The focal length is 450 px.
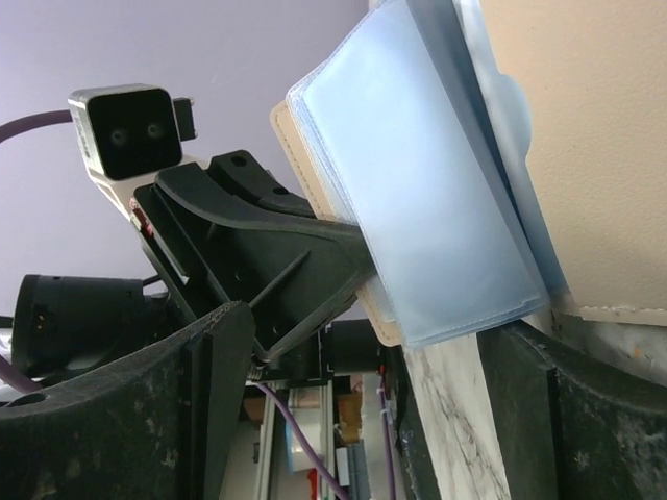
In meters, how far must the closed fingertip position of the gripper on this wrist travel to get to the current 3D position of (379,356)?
0.363

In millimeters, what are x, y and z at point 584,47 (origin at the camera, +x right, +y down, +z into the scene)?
(47, -38, 80)

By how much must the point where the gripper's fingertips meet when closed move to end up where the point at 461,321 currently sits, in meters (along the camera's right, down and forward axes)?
(0.026, 0.000, -0.023)

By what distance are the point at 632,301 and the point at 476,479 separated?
0.167 metres

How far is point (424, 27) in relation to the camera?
11.7cm

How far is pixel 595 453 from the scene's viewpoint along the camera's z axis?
63mm

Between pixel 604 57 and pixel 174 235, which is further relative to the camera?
pixel 174 235

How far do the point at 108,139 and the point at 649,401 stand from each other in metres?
0.240

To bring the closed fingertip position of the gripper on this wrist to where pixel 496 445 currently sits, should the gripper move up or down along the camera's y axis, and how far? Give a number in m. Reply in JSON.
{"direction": "down", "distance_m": 0.064}

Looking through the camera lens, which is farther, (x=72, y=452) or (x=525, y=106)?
(x=525, y=106)

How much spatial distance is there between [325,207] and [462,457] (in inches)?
6.38

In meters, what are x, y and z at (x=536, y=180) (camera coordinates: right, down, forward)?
(0.046, -0.016, 0.099)

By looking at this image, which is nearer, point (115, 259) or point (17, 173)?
point (17, 173)

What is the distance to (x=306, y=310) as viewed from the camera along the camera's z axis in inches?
7.64

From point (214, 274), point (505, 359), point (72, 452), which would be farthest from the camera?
point (214, 274)

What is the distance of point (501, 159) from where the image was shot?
0.379 feet

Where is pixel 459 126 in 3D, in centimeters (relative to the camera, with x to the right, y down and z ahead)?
(3.3, -3.2, 11.5)

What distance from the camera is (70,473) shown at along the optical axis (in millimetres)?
66

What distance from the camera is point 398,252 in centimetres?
13.6

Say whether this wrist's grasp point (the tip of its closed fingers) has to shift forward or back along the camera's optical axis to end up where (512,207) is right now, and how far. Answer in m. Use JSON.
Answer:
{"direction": "back", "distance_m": 0.034}

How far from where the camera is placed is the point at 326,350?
0.497m

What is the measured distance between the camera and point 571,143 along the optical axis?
8.7cm

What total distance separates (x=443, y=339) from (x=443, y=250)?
0.091ft

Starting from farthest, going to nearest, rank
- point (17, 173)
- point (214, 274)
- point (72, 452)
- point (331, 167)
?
point (17, 173), point (214, 274), point (331, 167), point (72, 452)

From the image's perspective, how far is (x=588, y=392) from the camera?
68 millimetres

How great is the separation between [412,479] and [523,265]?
34.7 cm

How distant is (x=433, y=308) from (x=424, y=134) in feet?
0.164
